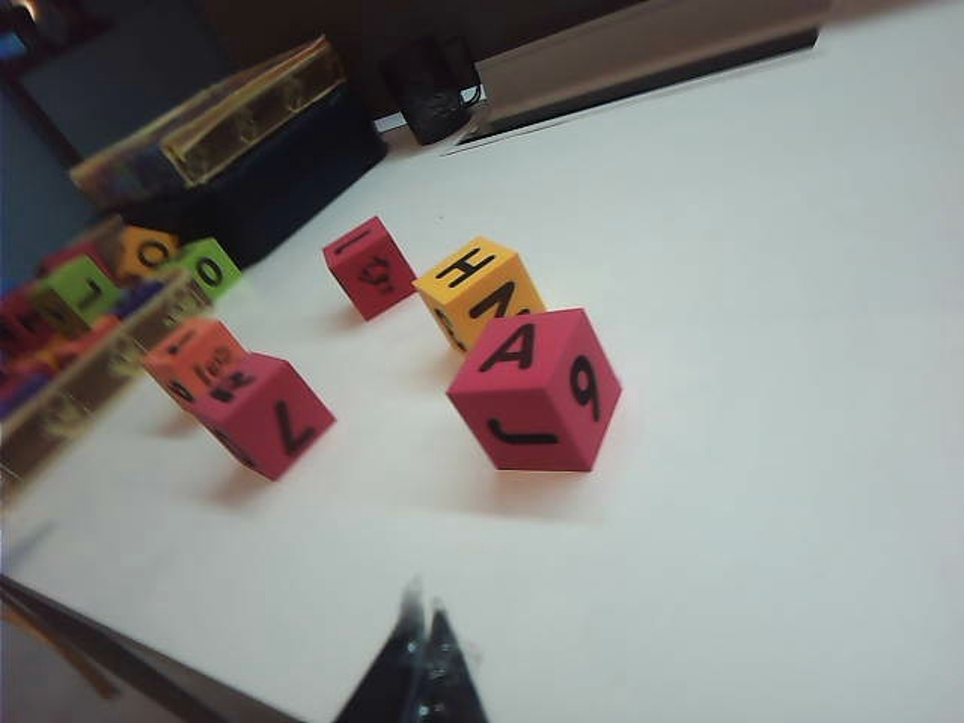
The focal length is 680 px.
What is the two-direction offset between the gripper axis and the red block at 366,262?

left 9cm and down 12cm

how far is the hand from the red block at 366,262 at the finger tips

42cm

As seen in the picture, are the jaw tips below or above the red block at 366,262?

below

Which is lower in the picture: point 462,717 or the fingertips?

point 462,717

